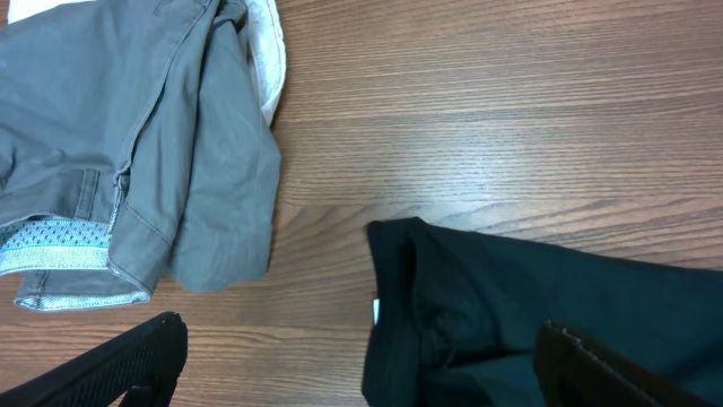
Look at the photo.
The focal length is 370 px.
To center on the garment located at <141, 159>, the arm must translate left.
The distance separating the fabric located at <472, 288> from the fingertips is 10.7 in.
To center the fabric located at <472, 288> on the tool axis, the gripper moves 4.0 in to the right and 5.9 in down.
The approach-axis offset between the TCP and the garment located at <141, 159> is 7.4 in.
